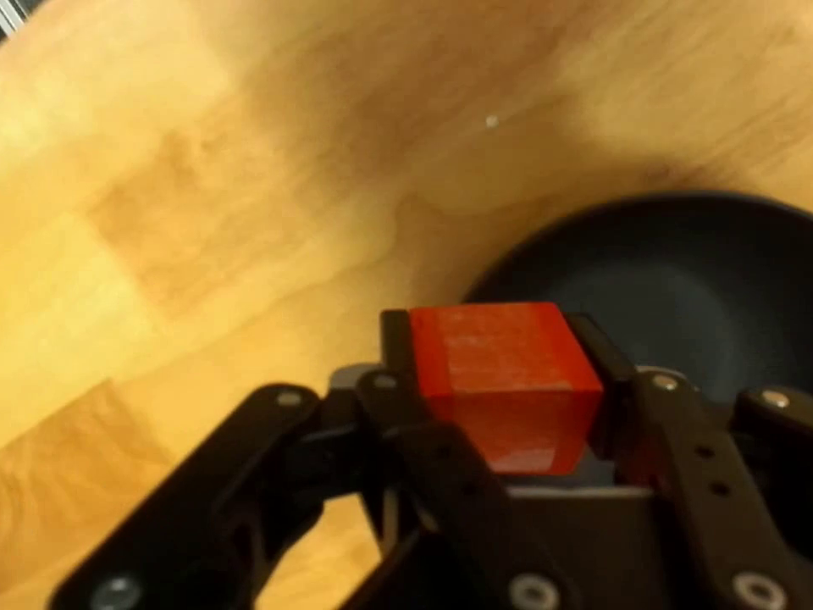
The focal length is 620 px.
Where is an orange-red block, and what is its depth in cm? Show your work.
Location: (513, 359)
Opposite edges: (504, 303), (510, 475)
Apparent span = √((510 - 504)² + (475 - 303)²) = 172 px
True span ≈ 4.1 cm
Depth = focal length × true span / apparent span = 620 × 4.1 / 172 = 14.8 cm
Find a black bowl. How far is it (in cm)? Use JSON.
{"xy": [749, 280], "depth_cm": 24.0}
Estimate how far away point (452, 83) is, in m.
0.246
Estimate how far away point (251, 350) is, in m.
0.296
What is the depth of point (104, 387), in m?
0.314
